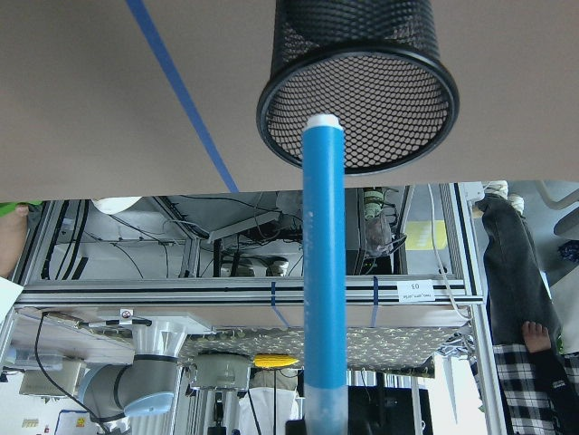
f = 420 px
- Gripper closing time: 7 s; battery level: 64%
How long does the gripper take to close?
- 7 seconds
- Checking: how far is the point at (89, 169) from the blue pen at (324, 272)?
- Around 14.1 inches.
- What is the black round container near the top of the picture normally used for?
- It is normally used for holding pens and other stationery.
- If I'm looking through this camera, how far away is the point at (320, 72)?
- 9.0 inches.
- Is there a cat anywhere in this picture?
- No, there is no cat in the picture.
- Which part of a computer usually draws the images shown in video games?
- The graphics card
- What's the camera's distance to the blue pen at (324, 272)?
- 5.5 inches or so.
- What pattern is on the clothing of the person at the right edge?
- Black and white checks
